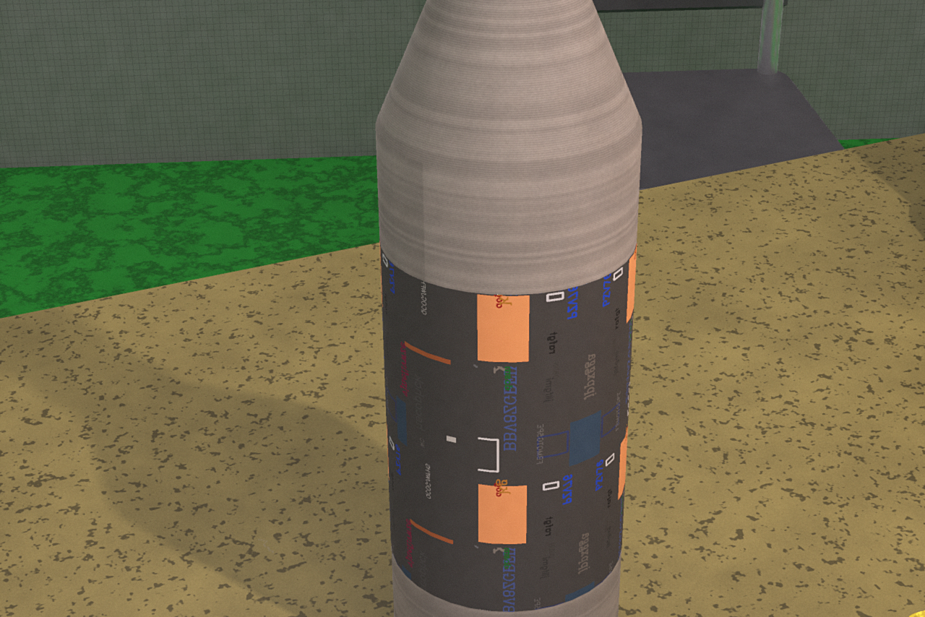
Input: Say which is more distant from the camera: point 293,101 or point 382,418.
Output: Point 293,101.
Input: depth of point 783,467
No need to be exact.
Output: 61 centimetres.
Input: Looking from the camera, how much further away is point 841,389 than point 485,66? No need to be exact.
Output: 26 centimetres.
Input: Quick one: point 389,571 or point 44,108, which is farther out from the camera?
Output: Point 44,108.
Input: What's the straight distance from point 293,101 over to point 389,571? No need to be exact.
Output: 255 centimetres.
Input: How far off is point 841,389 from point 783,467? No need to be exact.
Output: 7 centimetres.
